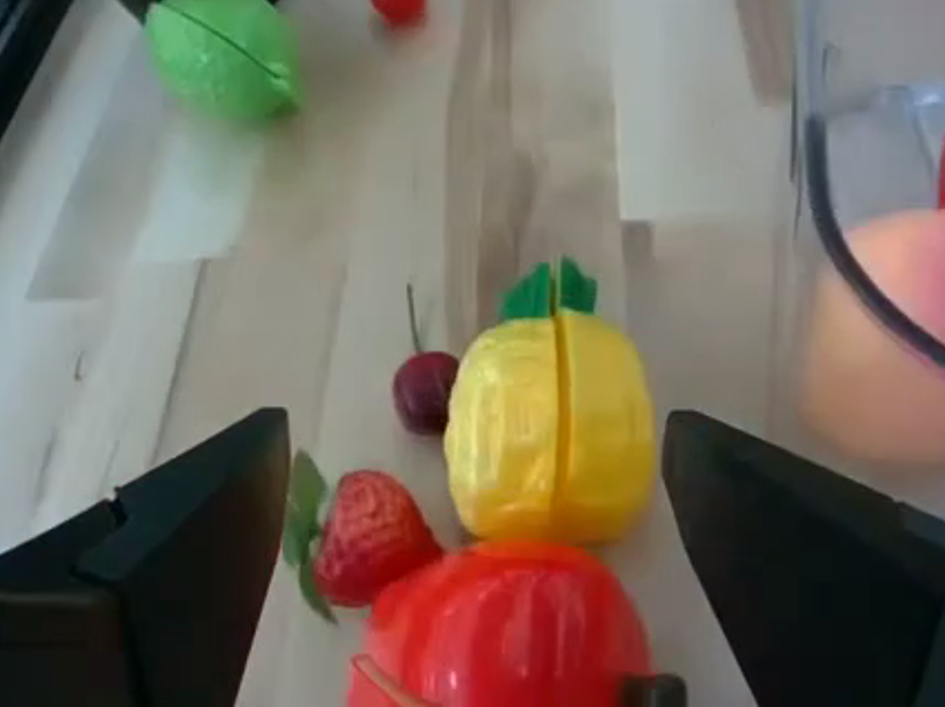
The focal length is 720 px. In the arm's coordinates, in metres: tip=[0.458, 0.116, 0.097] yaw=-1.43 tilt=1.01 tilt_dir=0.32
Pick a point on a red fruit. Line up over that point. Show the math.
Red fruit: pixel (508, 623)
Spot straight below the gripper: (525, 539)
Gap right in the image ≈ -0.004 m
Gap up in the image ≈ -0.018 m
Image right, in the arm's axes = (cos(yaw), sin(yaw)) = (cos(-1.43), sin(-1.43)) = (0.140, -0.990)
Image up, in the arm's axes = (-sin(yaw), cos(yaw)) = (0.990, 0.140)
Move = gap right × image right + gap up × image up = -0.004 × (0.140, -0.990) + (-0.018) × (0.990, 0.140) = (-0.018, 0.001) m
New position = tip + move = (0.458, 0.116) + (-0.018, 0.001) = (0.440, 0.117) m
Length of the move = √((-0.018)² + 0.001²) = 0.018 m
Lined up to begin with (within 0.02 m)? 0.018 < 0.02, so yes
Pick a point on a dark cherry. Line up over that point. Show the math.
Dark cherry: pixel (425, 390)
Spot straight below the gripper: (525, 539)
Gap right in the image ≈ -0.025 m
Gap up in the image ≈ 0.048 m
Image right, in the arm's axes = (cos(yaw), sin(yaw)) = (cos(-1.43), sin(-1.43)) = (0.140, -0.990)
Image up, in the arm's axes = (-sin(yaw), cos(yaw)) = (0.990, 0.140)
Move = gap right × image right + gap up × image up = -0.025 × (0.140, -0.990) + 0.048 × (0.990, 0.140) = (0.044, 0.031) m
New position = tip + move = (0.458, 0.116) + (0.044, 0.031) = (0.502, 0.147) m
Length of the move = √(0.044² + 0.031²) = 0.054 m
Lined up to begin with (within 0.02 m)? 0.054 ≥ 0.02, so no
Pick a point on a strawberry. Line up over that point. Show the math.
Strawberry: pixel (361, 541)
Spot straight below the gripper: (525, 539)
Gap right in the image ≈ -0.038 m
Gap up in the image ≈ 0.006 m
Image right, in the arm's axes = (cos(yaw), sin(yaw)) = (cos(-1.43), sin(-1.43)) = (0.140, -0.990)
Image up, in the arm's axes = (-sin(yaw), cos(yaw)) = (0.990, 0.140)
Move = gap right × image right + gap up × image up = -0.038 × (0.140, -0.990) + 0.006 × (0.990, 0.140) = (0.001, 0.038) m
New position = tip + move = (0.458, 0.116) + (0.001, 0.038) = (0.459, 0.154) m
Length of the move = √(0.001² + 0.038²) = 0.038 m
Lined up to begin with (within 0.02 m)? 0.038 ≥ 0.02, so no
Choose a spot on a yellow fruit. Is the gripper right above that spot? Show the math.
Yellow fruit: pixel (552, 430)
Spot straight below the gripper: (525, 539)
Gap right in the image ≈ 0.008 m
Gap up in the image ≈ 0.021 m
Image right, in the arm's axes = (cos(yaw), sin(yaw)) = (cos(-1.43), sin(-1.43)) = (0.140, -0.990)
Image up, in the arm's axes = (-sin(yaw), cos(yaw)) = (0.990, 0.140)
Move = gap right × image right + gap up × image up = 0.008 × (0.140, -0.990) + 0.021 × (0.990, 0.140) = (0.022, -0.005) m
New position = tip + move = (0.458, 0.116) + (0.022, -0.005) = (0.480, 0.111) m
Length of the move = √(0.022² + (-0.005)²) = 0.023 m
Lined up (within 0.02 m)? 0.023 ≥ 0.02, so no
